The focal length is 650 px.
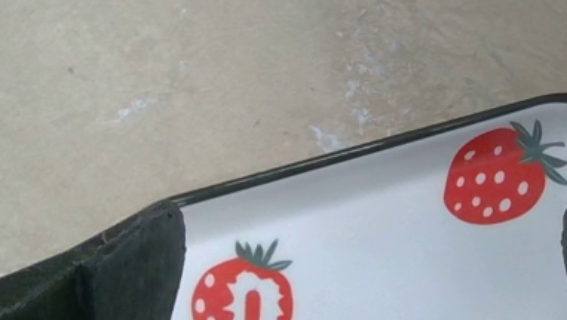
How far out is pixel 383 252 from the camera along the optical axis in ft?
0.99

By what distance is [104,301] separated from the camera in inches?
4.42

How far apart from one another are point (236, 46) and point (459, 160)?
122 mm

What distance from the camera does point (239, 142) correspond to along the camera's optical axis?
1.038ft

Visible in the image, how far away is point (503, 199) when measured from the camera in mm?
300

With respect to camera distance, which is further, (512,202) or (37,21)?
(37,21)

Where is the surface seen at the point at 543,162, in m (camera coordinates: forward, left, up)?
(0.300, -0.127, -0.001)

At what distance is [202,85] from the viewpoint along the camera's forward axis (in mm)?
321

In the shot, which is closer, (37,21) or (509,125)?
(509,125)

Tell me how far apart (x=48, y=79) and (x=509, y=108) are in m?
0.22

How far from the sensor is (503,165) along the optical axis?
301mm

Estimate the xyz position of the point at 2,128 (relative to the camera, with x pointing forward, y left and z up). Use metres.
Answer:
(0.326, 0.131, 0.015)

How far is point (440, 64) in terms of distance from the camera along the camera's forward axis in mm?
313

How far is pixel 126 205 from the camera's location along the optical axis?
1.041ft

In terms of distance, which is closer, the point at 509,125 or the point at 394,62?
the point at 509,125

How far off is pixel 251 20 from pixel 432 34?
3.55 inches

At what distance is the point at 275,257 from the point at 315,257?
0.02 m

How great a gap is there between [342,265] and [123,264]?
0.19 meters

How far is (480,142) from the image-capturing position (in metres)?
0.30

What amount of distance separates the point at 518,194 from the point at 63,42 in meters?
0.23

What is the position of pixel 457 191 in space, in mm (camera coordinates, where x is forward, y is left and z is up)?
(302, -84, -15)
